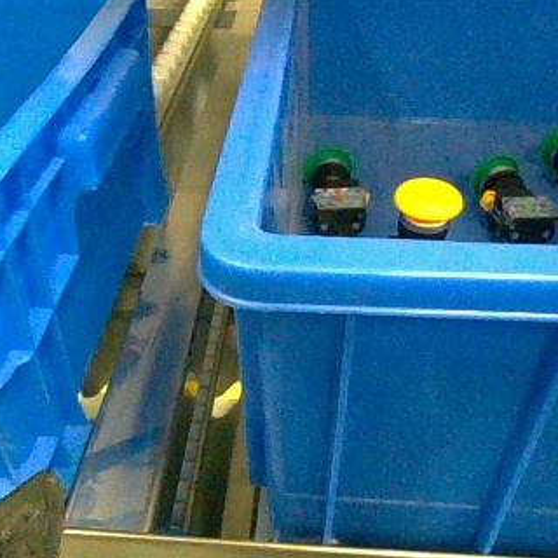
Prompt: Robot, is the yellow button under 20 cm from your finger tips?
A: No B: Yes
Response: A: No

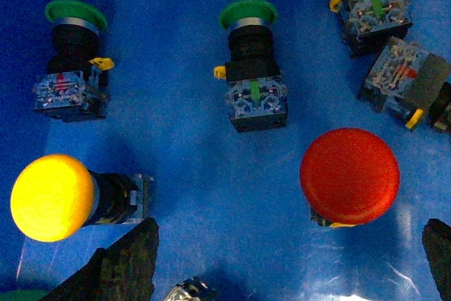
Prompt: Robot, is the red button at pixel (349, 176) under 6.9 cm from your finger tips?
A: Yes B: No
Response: A: Yes

